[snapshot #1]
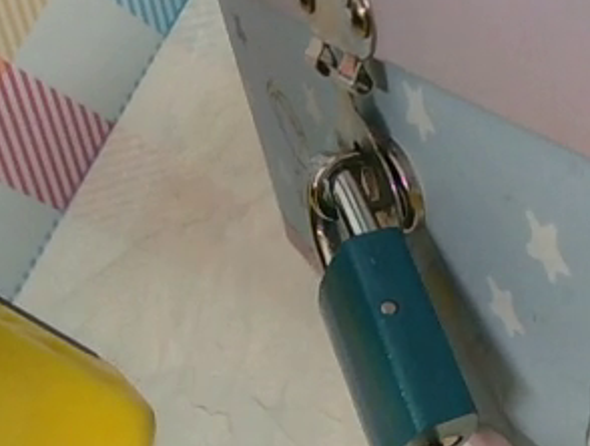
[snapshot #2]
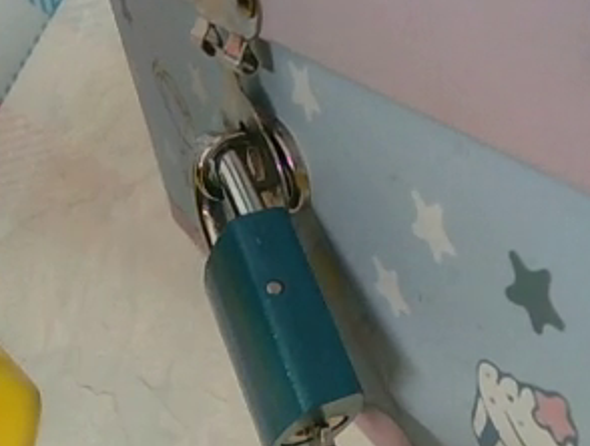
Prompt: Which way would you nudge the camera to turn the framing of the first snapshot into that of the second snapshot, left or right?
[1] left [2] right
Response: 2

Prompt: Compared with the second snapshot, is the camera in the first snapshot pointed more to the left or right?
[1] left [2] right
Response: 1

